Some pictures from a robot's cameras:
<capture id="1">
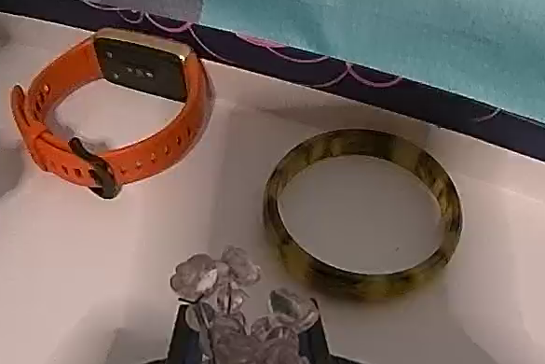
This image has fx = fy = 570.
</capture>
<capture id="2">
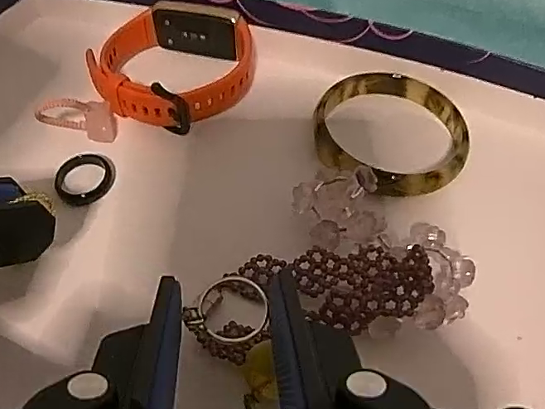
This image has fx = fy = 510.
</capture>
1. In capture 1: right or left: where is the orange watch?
left
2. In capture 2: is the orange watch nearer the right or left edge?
left
